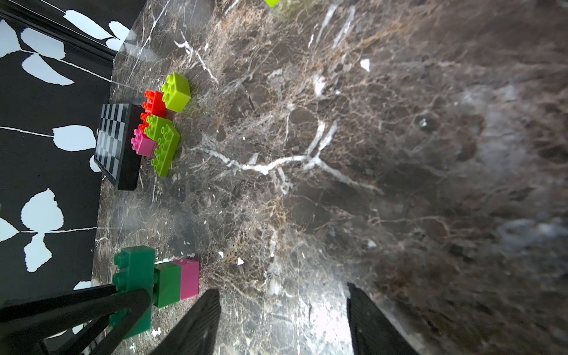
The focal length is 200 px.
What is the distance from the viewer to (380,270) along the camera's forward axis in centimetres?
10.4

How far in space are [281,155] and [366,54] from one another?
0.263 feet

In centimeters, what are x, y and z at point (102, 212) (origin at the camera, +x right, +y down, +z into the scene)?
(-48.3, 7.5, 53.5)

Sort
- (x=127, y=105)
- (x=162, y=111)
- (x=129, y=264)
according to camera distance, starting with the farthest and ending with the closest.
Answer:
(x=127, y=105)
(x=162, y=111)
(x=129, y=264)

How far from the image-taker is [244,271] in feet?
0.552

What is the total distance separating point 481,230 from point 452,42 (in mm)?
81

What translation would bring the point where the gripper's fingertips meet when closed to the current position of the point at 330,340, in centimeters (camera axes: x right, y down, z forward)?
(2.8, 3.6, 2.2)

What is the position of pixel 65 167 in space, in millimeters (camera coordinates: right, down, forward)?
(-607, -41, 556)

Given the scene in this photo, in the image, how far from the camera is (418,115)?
9.9cm

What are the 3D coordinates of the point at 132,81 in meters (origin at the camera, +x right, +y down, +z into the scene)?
(-0.341, -0.216, 0.453)

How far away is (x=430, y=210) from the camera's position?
93 millimetres

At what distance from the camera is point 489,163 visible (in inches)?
3.22

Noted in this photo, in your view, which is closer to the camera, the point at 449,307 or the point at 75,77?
the point at 449,307

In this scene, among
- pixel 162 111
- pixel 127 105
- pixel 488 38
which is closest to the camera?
pixel 488 38

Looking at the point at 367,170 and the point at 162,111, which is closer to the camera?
the point at 367,170

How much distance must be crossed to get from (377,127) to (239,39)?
170 mm

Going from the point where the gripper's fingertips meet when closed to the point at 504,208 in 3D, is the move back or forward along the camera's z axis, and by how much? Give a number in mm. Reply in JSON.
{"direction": "back", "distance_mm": 17}

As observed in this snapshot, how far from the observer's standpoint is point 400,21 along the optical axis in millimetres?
108

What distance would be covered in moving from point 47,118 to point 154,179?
1.663 ft

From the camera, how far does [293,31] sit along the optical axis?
0.513ft

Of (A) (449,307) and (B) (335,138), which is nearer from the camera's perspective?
(A) (449,307)

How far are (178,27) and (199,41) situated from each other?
0.295 feet

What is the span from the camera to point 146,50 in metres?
0.402

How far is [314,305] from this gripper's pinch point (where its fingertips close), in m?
0.042

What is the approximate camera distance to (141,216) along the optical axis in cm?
34.0

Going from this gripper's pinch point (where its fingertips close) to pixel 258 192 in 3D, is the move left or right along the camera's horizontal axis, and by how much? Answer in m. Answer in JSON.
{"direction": "left", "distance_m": 0.020}
